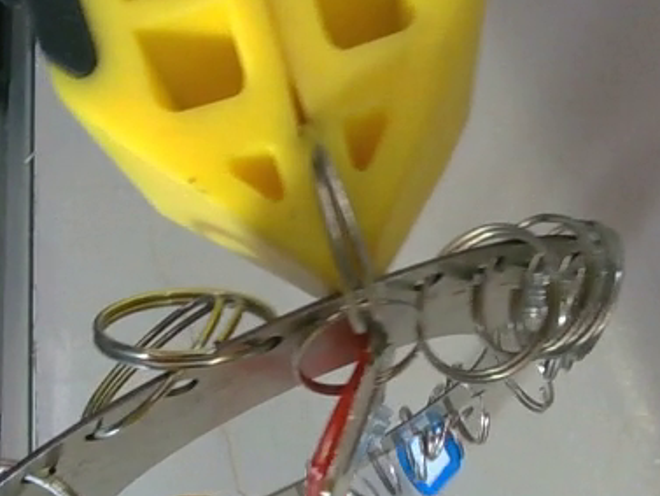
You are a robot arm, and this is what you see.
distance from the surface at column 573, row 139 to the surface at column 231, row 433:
21.5 centimeters
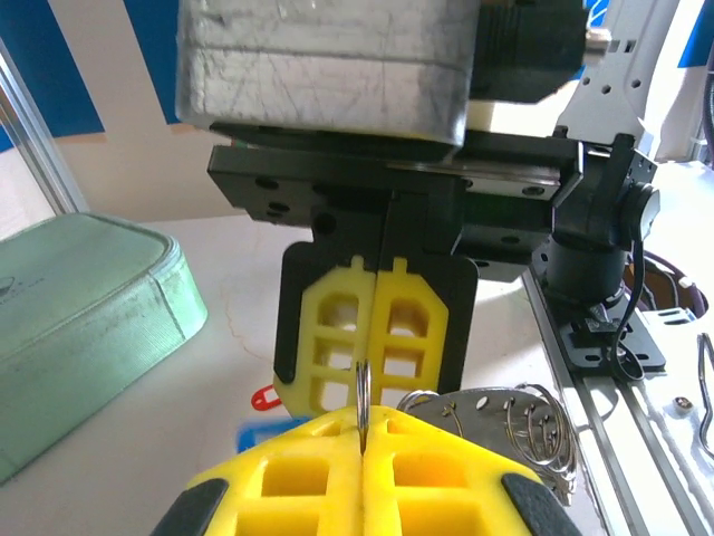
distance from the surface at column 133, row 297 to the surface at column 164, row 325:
4.4 centimeters
